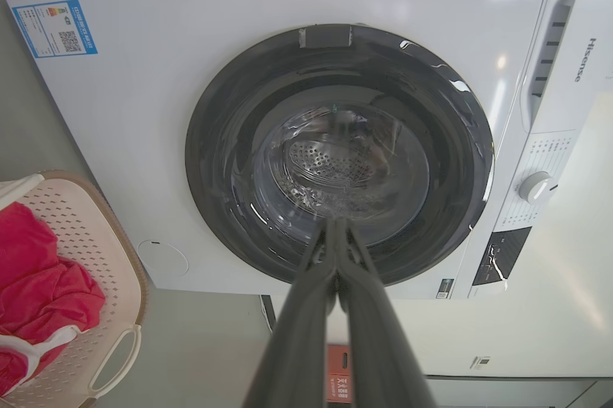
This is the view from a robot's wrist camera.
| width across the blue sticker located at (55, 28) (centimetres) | 8 |
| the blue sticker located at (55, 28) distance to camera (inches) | 18 |
